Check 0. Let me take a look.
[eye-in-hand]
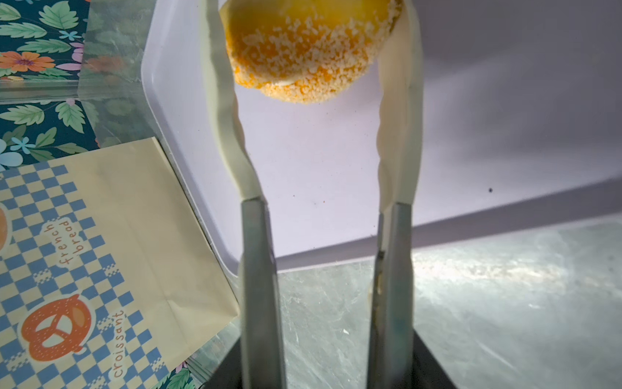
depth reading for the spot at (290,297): 27.6 cm
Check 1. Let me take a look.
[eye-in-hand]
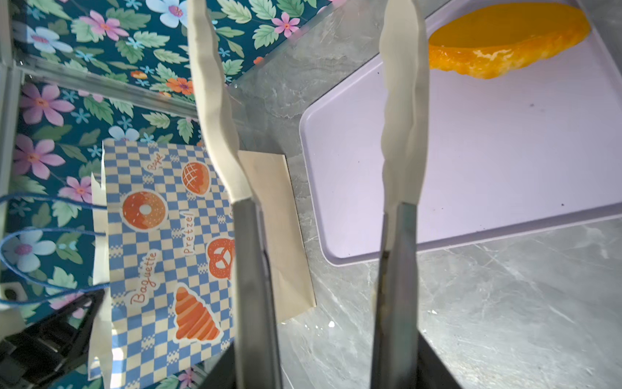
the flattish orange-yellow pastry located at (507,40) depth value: 21.4 cm
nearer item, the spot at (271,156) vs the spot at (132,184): The spot at (132,184)
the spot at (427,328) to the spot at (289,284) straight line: 21.1 cm
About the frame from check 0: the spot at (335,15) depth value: 8.6 cm
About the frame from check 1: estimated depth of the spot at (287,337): 49.2 cm
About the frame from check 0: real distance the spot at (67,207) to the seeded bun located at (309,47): 35.4 cm
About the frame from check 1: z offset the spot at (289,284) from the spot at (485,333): 14.7 cm
